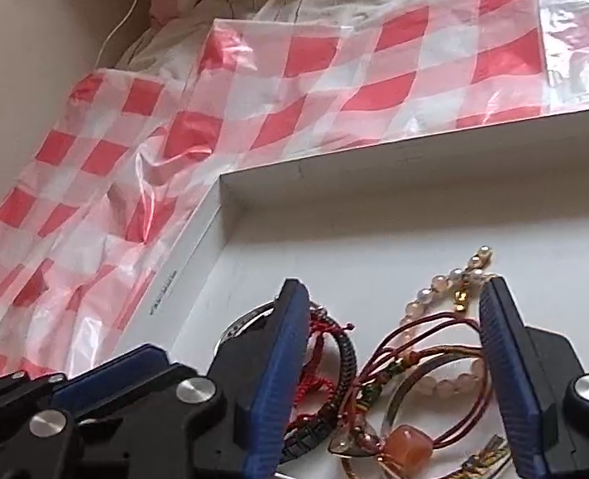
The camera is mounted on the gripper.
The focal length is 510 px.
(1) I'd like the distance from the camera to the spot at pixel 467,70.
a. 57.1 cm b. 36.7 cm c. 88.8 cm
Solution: b
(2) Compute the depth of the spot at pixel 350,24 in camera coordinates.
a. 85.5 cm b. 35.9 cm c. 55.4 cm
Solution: c
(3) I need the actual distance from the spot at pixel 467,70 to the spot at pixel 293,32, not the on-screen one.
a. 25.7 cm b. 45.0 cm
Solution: a
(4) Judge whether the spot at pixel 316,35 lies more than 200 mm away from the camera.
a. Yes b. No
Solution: a
